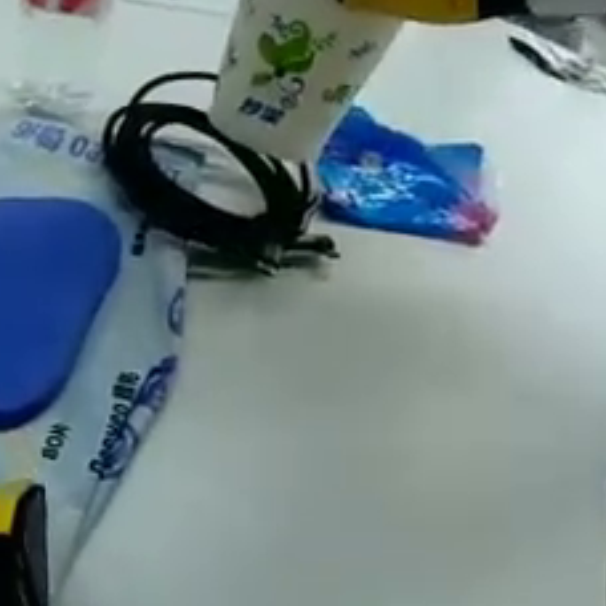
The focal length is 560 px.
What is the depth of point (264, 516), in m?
0.170
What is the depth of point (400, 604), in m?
0.160
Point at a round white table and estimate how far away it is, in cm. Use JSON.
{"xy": [418, 421], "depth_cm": 22.7}
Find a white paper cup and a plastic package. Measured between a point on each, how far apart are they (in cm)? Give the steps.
White paper cup: pixel (291, 67), depth ≈ 21.2 cm
Plastic package: pixel (6, 309), depth ≈ 17.5 cm
Difference across the image ≈ 13.4 cm
Depth difference = 21.2 − 17.5 = 3.7 cm
Total distance = √(difference across the image² + depth difference²) = √(13.4² + 3.7²) = 13.9 cm
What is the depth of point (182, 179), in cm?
26.3
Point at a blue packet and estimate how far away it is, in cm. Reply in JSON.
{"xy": [413, 179], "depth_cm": 35.5}
